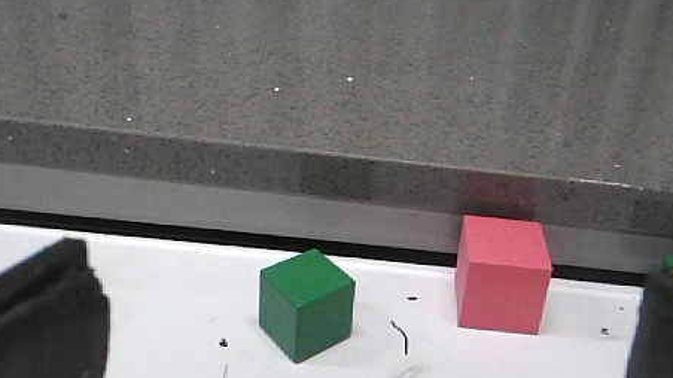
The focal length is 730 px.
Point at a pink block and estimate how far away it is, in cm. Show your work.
Location: (502, 271)
Opposite edges: (497, 329), (509, 220)
Size in pixels = sqrt((509 - 497)^2 + (329 - 220)^2) = 110 px
True size: about 8.0 cm
Distance = focal length * true size / size in pixels = 730 * 8.0 / 110 = 53.1 cm
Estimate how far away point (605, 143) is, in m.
0.621
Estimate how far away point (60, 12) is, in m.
0.785
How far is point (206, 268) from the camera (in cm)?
57.4
